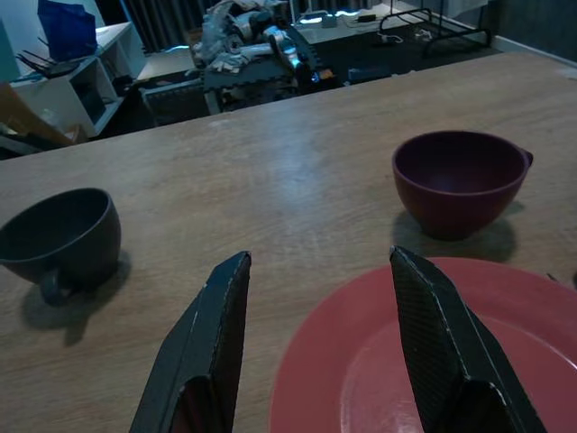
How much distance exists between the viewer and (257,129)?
536mm

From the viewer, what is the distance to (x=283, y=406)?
208 millimetres

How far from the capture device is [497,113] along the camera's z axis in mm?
464

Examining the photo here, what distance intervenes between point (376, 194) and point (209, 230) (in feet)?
0.554

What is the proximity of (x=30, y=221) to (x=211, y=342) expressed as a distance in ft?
1.116

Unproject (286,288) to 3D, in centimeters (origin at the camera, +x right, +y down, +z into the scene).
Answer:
(-0.4, 5.5, 29.0)

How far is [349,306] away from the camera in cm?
25.2

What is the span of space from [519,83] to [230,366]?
1.949 feet

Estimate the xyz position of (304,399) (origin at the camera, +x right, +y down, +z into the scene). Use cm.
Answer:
(0.7, 10.3, 21.0)

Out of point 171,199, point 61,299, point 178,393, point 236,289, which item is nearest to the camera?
point 178,393

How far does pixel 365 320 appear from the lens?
242 mm

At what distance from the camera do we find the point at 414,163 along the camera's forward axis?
32.7 centimetres

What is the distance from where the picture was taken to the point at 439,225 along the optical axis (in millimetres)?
288

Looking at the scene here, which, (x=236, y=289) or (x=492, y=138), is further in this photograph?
(x=492, y=138)

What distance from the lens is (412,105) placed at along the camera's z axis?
0.520m

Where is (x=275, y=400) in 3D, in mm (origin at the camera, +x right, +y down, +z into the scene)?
(-9, 104, 211)

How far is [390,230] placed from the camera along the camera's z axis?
328 millimetres

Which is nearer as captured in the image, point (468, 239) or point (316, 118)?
point (468, 239)

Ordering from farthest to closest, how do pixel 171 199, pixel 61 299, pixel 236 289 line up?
1. pixel 171 199
2. pixel 61 299
3. pixel 236 289

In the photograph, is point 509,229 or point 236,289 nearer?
point 236,289

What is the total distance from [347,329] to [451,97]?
413 millimetres

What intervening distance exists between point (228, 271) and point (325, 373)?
0.158 m

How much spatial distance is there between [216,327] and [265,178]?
14.31 inches
